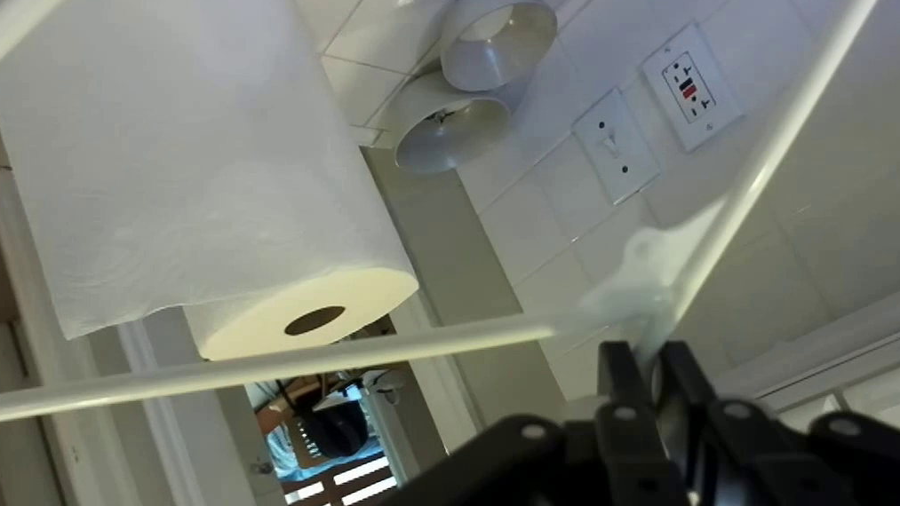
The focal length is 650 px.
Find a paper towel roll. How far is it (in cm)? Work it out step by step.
Pixel: (197, 166)
Edges: (30, 229), (341, 111)
Apparent size = √((341 - 30)² + (229 - 111)²) = 333 px
Real size ≈ 21.6 cm
Distance from the camera = focal length · real size / apparent size = 650 · 21.6 / 333 = 42.2 cm
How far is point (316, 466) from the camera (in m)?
4.267
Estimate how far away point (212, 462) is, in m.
1.548
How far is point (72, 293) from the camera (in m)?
0.347
